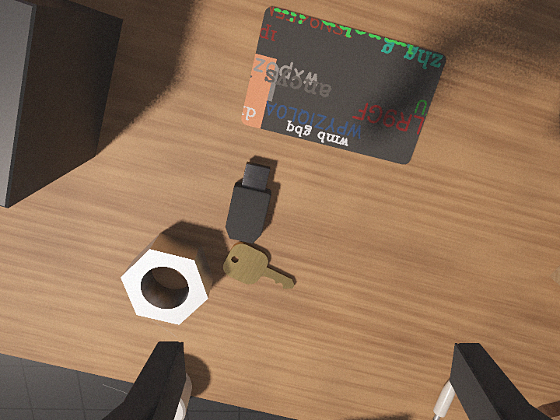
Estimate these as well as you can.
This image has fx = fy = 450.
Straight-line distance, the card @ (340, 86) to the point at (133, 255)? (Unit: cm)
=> 13.9 centimeters
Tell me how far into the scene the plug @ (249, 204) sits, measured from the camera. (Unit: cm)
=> 22.5 centimeters
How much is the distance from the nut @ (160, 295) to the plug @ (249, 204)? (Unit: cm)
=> 7.0 centimeters
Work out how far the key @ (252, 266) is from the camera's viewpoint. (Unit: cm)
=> 24.3 centimeters
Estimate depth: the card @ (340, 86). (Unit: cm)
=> 21.3 centimeters
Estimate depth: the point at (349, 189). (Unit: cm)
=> 23.1 centimeters
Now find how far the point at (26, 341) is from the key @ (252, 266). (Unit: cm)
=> 14.2 centimeters
